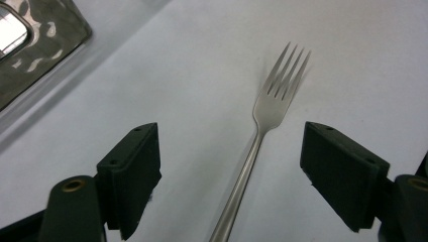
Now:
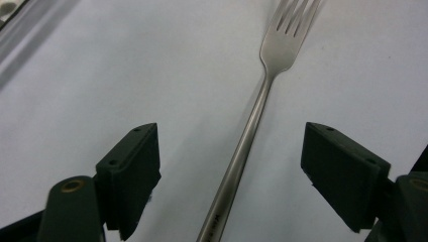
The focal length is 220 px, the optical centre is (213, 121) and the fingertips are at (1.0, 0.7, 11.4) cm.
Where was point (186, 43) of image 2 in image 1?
[190, 101]
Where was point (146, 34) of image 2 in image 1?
[157, 91]
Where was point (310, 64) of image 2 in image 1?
[295, 123]
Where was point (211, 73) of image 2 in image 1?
[210, 127]
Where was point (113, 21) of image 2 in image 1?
[130, 79]
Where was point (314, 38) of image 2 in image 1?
[299, 102]
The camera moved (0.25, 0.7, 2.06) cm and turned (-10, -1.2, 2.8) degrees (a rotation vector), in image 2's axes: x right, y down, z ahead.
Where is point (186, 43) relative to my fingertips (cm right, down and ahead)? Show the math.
Same point in image 1: (190, 101)
Lens distortion: small
With the camera's turn undone = (190, 101) rotated by (10, 1.2, -2.8) degrees = (192, 62)
Shift in y = 62 - 43 = 19 px
Pixels from centre = 62 - 121 = -59 px
Depth = (focal length · move down - pixels from centre · move ahead) / shift = (220 · 0.7 - (-59) · 2.06) / 19 = (154 - (-121.54)) / 19 = 275.54 / 19 = 14.5 cm
Right of the camera = (x - centre x) · depth / focal length = (186 - 213) · 14.5 / 220 = -1.8 cm
Down from the camera = (y - centre y) · depth / focal length = (43 - 121) · 14.5 / 220 = -5.1 cm
From the fingertips = (right, down, depth) - fingertips = (-1.8, -5.1, 14.5) - (1.0, 0.7, 11.4) = (-2.8, -5.8, 3.1) cm
Between the fingers? no
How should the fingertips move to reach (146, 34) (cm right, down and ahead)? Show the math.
Same point in image 1: (157, 91)
Lens distortion: small
With the camera's turn undone = (157, 91) rotated by (10, 1.2, -2.8) degrees = (157, 54)
Shift in y = 54 - 34 = 20 px
Pixels from centre = 54 - 121 = -67 px
Depth = (focal length · move down - pixels from centre · move ahead) / shift = (220 · 0.7 - (-67) · 2.06) / 20 = (154 - (-138.02)) / 20 = 292.02 / 20 = 14.6 cm
Right of the camera = (x - centre x) · depth / focal length = (146 - 213) · 14.6 / 220 = -4.4 cm
Down from the camera = (y - centre y) · depth / focal length = (34 - 121) · 14.6 / 220 = -5.8 cm
From the fingertips = (right, down, depth) - fingertips = (-4.4, -5.8, 14.6) - (1.0, 0.7, 11.4) = (-5.4, -6.5, 3.2) cm
Between the fingers? no
